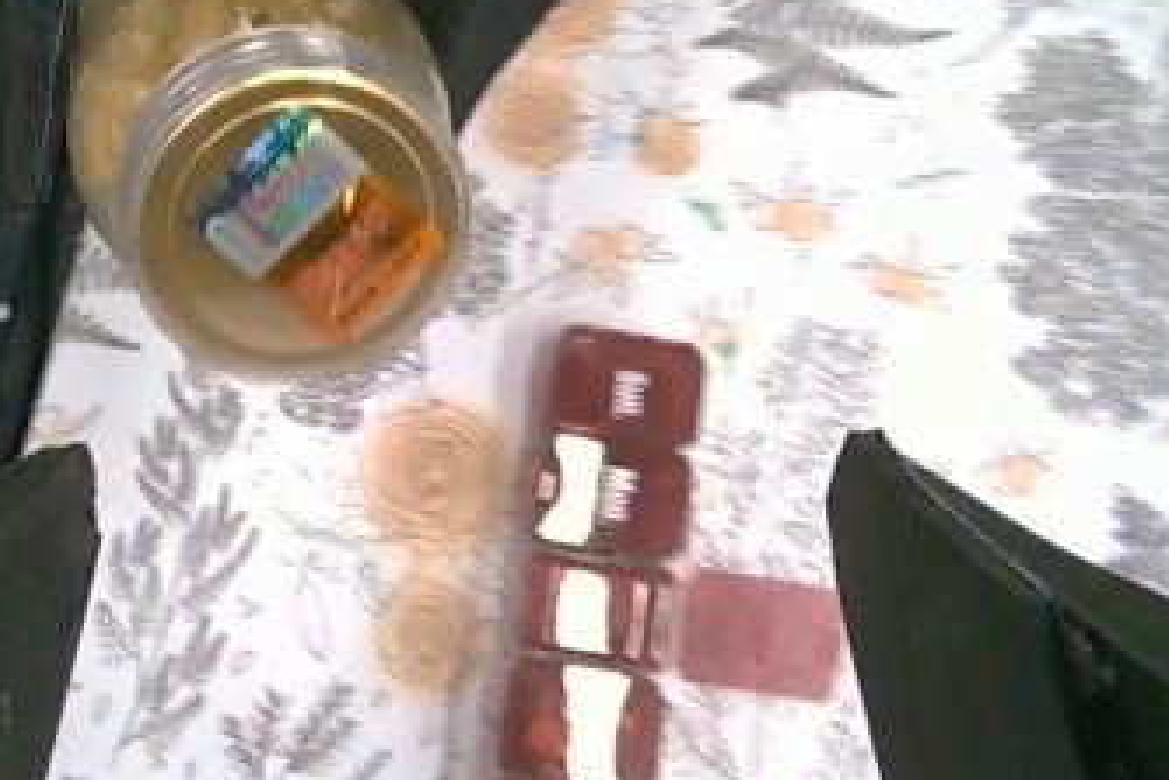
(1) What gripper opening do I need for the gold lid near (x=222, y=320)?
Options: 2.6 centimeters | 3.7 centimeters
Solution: 3.7 centimeters
